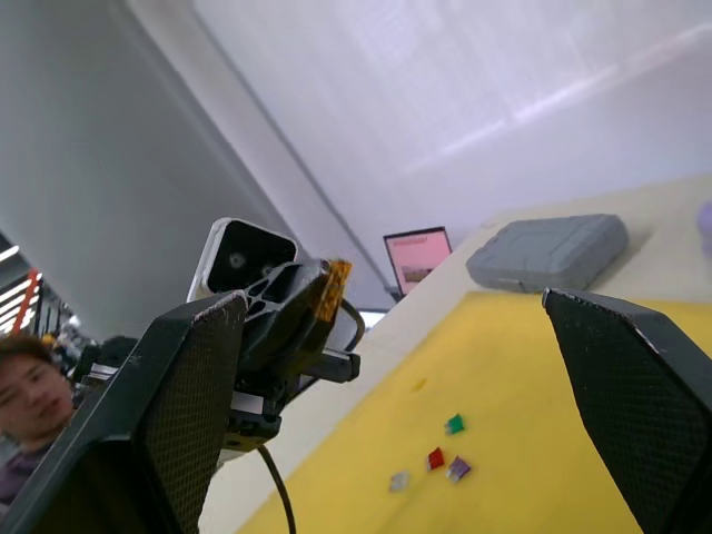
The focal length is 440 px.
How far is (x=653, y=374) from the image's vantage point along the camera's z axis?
2.62 inches

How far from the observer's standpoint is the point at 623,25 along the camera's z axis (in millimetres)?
689

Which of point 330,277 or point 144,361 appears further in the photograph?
point 330,277

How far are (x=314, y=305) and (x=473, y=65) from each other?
924mm

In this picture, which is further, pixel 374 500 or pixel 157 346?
pixel 374 500

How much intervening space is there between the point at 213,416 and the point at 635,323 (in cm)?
7.5

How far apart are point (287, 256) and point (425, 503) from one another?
9.85 inches

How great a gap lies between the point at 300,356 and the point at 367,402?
0.434 metres

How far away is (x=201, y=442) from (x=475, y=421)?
15.00 inches

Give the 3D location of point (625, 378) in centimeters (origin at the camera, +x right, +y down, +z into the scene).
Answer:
(4.5, 1.9, 7.4)

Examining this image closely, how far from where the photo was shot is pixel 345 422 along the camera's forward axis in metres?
0.556

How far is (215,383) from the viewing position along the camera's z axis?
3.20 inches

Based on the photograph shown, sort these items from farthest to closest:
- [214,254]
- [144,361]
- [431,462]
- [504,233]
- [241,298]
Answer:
[504,233] → [431,462] → [214,254] → [241,298] → [144,361]

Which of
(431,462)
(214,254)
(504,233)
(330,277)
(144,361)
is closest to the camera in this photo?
(144,361)

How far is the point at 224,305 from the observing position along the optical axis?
90 millimetres

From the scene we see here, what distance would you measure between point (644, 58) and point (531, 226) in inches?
12.95

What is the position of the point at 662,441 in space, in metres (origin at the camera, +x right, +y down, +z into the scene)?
(0.045, 0.026, 0.065)

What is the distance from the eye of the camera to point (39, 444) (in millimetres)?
888

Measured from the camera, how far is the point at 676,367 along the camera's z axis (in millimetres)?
64

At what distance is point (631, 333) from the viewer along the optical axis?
0.236 feet

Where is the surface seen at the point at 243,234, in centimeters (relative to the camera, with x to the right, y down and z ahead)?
(-6.1, -1.7, 23.4)

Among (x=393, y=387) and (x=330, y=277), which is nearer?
(x=330, y=277)

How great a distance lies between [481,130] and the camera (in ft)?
3.312
